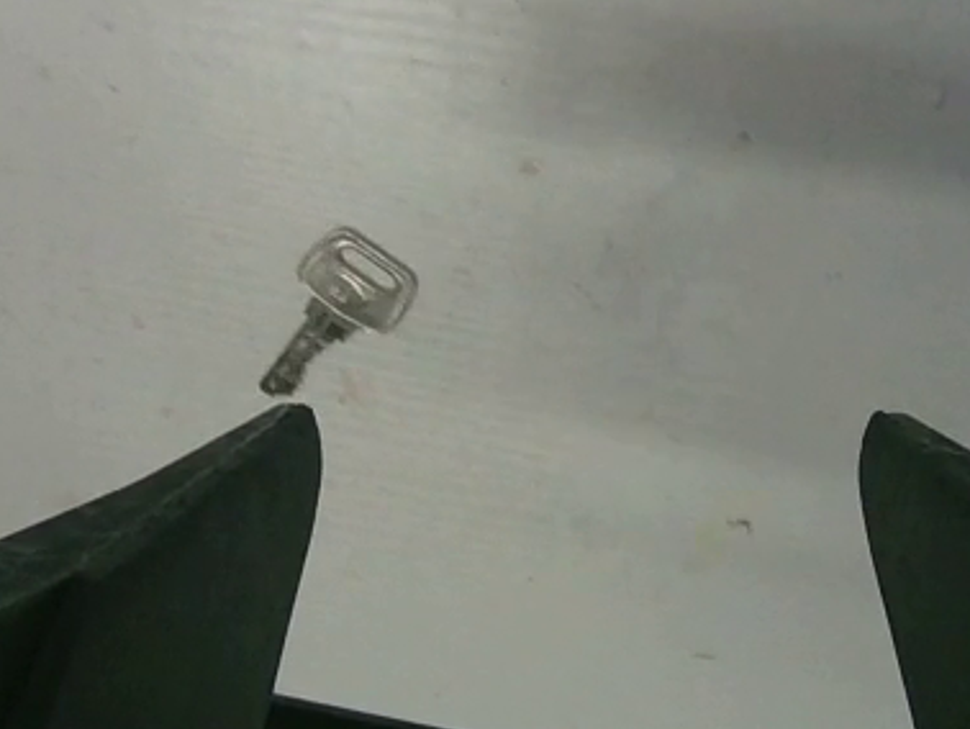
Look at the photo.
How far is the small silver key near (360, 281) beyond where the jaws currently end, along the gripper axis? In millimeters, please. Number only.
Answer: 70
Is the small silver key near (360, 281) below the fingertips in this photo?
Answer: no
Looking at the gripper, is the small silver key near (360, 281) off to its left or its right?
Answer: left
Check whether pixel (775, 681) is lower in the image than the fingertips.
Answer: yes
